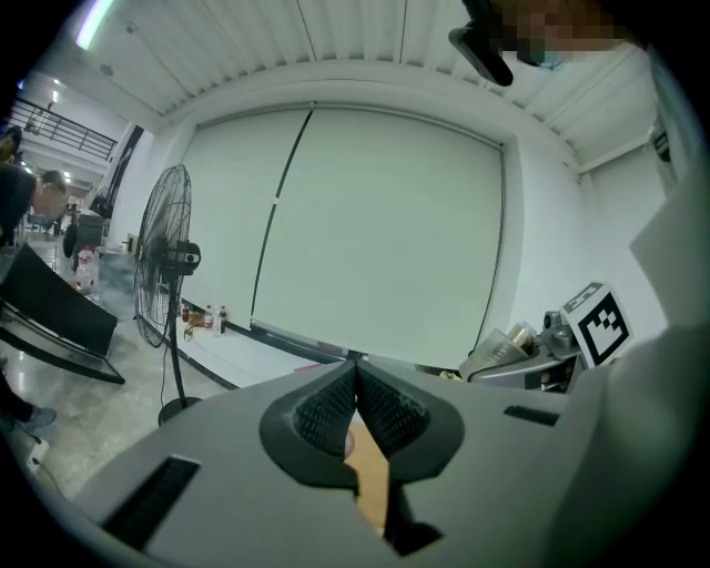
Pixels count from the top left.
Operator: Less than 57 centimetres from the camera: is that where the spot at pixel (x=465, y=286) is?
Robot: No
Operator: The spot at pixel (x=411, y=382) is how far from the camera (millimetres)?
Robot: About 76 millimetres
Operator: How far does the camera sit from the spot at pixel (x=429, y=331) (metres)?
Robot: About 1.096 metres
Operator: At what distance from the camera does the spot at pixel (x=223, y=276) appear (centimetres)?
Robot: About 119.6 centimetres
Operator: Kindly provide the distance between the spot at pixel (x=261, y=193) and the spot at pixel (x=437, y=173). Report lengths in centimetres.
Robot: About 137.3 centimetres
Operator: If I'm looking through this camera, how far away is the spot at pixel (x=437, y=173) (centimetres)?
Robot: About 105.1 centimetres
